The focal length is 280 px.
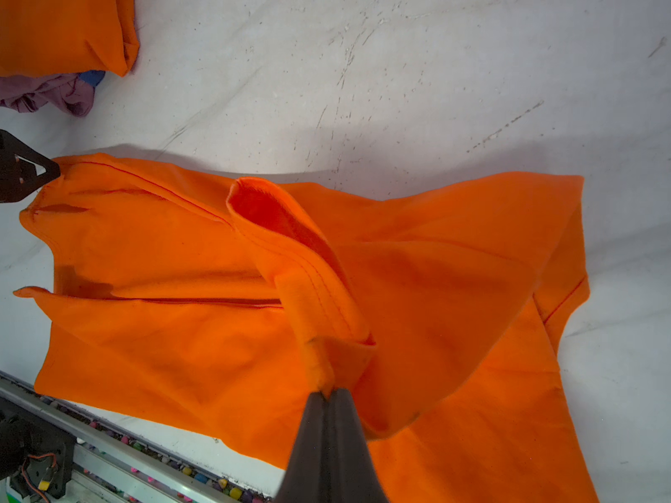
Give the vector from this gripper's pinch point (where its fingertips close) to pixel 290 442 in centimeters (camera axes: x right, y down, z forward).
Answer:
(-3.5, 9.8, 13.9)

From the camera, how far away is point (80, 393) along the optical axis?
0.316 m

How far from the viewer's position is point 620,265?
181 mm

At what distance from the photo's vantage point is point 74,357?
1.040 ft

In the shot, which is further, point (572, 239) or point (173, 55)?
point (173, 55)

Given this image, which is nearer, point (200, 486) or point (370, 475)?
point (370, 475)

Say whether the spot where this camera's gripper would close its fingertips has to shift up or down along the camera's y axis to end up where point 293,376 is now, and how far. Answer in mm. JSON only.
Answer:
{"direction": "down", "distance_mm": 48}

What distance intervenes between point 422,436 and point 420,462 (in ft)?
0.053

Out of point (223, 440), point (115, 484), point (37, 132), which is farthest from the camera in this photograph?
point (37, 132)

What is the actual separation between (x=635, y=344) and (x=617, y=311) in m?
0.020

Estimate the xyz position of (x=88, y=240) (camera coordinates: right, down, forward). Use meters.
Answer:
(-0.280, -0.012, 0.310)

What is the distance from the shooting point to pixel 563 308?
7.31 inches

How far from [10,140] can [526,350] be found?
483mm

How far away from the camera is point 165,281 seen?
0.283m

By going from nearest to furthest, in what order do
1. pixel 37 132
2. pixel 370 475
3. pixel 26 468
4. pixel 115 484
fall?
pixel 370 475 → pixel 115 484 → pixel 26 468 → pixel 37 132

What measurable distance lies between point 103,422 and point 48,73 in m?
0.387

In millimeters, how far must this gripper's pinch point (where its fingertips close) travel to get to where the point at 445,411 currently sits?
140

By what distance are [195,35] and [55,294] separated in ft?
1.049

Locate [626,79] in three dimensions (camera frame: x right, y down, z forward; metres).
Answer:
(0.182, -0.101, 0.181)

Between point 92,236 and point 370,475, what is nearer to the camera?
point 370,475

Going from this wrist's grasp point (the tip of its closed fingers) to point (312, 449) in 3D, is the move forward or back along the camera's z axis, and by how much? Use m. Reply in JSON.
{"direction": "back", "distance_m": 0.027}

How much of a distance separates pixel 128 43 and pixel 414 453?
0.461 m

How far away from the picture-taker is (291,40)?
25.4 cm

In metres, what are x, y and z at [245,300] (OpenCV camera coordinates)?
(-0.084, 0.042, 0.260)

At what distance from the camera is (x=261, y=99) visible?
264 mm

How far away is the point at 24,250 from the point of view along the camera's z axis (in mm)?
388

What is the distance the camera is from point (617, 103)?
0.182 meters
